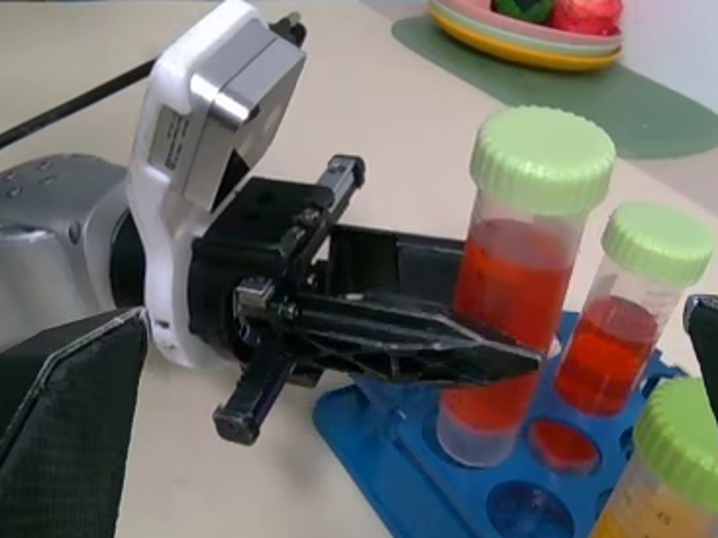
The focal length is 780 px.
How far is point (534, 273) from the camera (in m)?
0.210
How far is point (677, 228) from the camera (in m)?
0.255
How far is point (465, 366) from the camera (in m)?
0.219
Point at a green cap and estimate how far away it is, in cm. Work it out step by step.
Position in the image: (544, 161)
Opposite edges: (476, 145), (609, 178)
Apparent size = √((609 − 476)² + (178 − 145)²) = 137 px
Physical size ≈ 3.5 cm
Depth = focal length × physical size ÷ apparent size = 780 × 3.5 ÷ 137 = 19.9 cm
